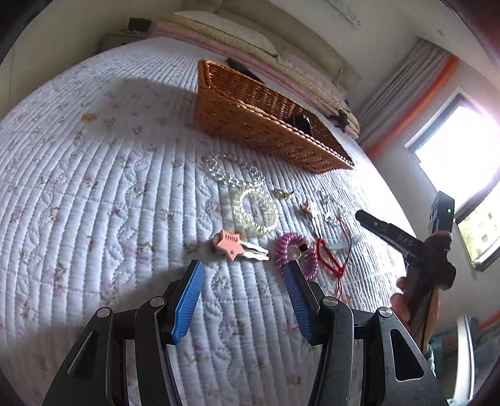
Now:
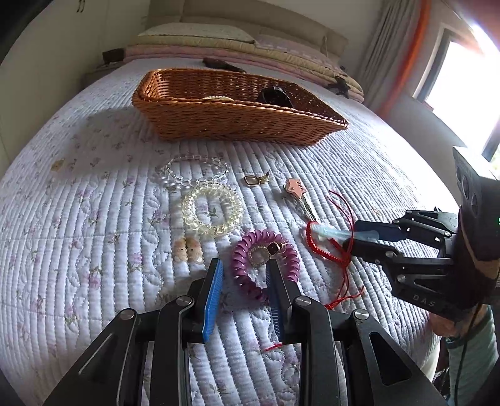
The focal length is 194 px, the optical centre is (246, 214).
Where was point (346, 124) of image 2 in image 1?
[353, 166]
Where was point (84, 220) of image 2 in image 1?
[129, 189]
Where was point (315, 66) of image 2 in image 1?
[324, 95]
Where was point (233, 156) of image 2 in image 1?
[264, 168]
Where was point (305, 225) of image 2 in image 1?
[314, 240]
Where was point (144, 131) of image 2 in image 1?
[186, 116]
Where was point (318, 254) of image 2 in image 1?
[323, 265]
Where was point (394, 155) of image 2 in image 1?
[376, 196]
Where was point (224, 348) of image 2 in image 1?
[265, 327]
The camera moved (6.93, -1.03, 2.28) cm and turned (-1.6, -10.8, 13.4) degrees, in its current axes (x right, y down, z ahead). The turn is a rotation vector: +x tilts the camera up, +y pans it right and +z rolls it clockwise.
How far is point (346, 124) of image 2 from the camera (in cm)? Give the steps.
In image 1: (353, 166)
Lens distortion: too large to triangulate
Depth ≈ 23.3 cm
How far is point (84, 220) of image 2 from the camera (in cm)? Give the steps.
In image 1: (129, 189)
Lens distortion: too large to triangulate
Depth ≈ 12.1 cm
